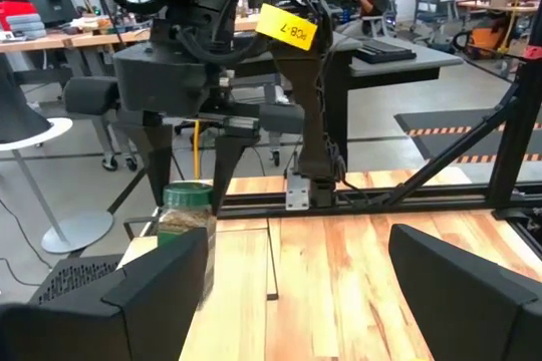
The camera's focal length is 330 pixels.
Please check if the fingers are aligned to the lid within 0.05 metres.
No
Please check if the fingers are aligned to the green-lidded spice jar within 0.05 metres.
No
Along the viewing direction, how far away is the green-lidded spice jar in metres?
Roughly 0.270 metres
